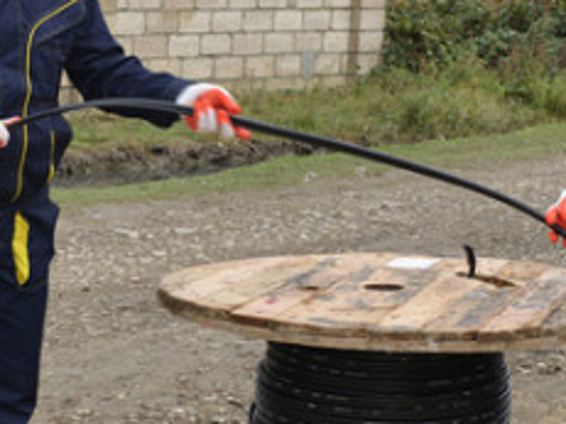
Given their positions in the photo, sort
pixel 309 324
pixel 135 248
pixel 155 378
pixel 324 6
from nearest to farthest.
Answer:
1. pixel 309 324
2. pixel 155 378
3. pixel 135 248
4. pixel 324 6

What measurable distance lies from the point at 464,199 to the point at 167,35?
16.5 feet

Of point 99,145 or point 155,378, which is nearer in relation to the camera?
point 155,378

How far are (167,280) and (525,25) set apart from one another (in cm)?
1691

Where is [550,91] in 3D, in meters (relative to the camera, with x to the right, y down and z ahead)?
(2.51, -1.13, 17.94)

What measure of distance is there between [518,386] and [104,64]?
315cm

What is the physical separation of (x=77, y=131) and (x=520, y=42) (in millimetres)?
6841

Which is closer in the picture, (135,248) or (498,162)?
(135,248)

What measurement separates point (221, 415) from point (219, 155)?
28.2 ft

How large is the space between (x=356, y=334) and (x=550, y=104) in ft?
45.9

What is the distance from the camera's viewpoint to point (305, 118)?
16.4 m

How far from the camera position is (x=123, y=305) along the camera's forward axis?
28.6 ft

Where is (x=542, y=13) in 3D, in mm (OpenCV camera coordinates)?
(2874, -2209, 21122)

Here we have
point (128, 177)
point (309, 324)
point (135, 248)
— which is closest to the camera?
point (309, 324)

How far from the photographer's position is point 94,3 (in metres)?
4.79

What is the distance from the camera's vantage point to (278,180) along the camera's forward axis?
13.0m

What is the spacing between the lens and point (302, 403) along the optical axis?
178 inches

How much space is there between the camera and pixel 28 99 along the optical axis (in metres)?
4.48

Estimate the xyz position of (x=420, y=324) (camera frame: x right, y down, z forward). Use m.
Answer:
(0.30, 0.25, 4.16)

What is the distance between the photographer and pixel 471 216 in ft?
38.7

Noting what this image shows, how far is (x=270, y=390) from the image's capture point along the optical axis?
4.63 meters

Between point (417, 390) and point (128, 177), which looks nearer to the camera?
point (417, 390)

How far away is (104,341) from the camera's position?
25.8 feet
